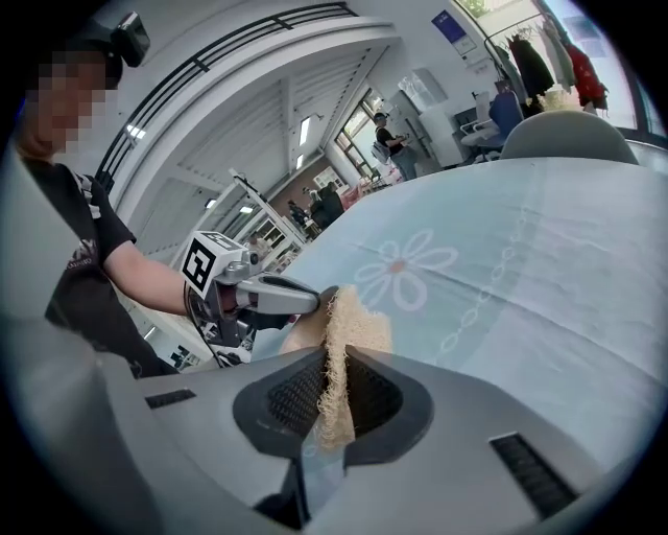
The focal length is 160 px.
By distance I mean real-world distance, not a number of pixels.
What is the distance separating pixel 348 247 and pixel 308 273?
0.146m

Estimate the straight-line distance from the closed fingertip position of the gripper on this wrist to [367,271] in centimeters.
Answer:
17.2

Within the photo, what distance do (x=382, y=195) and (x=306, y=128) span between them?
352.4 cm

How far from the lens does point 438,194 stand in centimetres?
27.5

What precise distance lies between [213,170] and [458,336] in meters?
3.653

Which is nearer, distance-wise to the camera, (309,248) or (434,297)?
(434,297)

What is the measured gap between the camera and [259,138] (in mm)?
2401

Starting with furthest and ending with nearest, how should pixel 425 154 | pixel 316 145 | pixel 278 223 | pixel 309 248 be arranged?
1. pixel 316 145
2. pixel 425 154
3. pixel 278 223
4. pixel 309 248

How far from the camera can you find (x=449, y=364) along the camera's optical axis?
0.095 meters

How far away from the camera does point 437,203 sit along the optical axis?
256 millimetres

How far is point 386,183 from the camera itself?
162.92 inches

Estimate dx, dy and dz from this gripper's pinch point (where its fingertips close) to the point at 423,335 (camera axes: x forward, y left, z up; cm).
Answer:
(2.1, -8.5, -0.8)

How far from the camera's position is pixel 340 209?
2122 millimetres

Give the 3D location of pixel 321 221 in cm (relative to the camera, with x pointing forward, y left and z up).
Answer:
(294.6, 30.6, 92.2)

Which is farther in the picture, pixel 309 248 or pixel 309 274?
pixel 309 248

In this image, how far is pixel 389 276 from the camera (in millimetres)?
216

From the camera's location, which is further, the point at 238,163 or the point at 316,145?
the point at 316,145

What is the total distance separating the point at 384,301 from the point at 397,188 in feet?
1.478

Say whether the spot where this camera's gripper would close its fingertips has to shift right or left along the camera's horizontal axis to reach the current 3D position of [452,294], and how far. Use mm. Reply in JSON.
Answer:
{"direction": "right", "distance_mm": 119}

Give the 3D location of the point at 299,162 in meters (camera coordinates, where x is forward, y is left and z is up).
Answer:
(4.294, 1.212, 3.318)

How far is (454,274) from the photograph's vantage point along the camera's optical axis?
145 millimetres

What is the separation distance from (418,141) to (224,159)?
11.598 feet

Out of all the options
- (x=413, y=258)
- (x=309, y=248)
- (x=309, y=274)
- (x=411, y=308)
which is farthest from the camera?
(x=309, y=248)

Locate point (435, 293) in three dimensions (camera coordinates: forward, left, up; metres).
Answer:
(0.148, -0.102, -0.025)

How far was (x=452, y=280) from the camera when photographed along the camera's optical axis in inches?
5.61

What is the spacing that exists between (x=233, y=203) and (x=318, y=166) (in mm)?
3733
